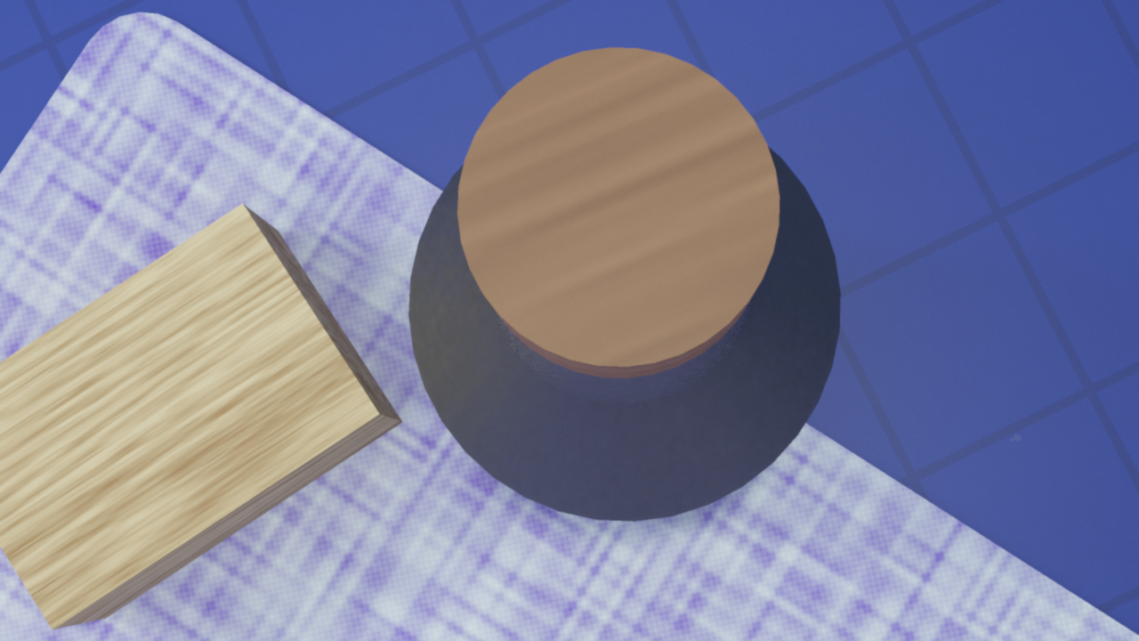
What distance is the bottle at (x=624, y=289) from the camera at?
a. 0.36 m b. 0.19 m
b

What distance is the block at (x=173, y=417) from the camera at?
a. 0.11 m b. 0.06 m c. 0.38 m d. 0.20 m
c

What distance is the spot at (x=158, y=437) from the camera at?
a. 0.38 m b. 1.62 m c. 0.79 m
a

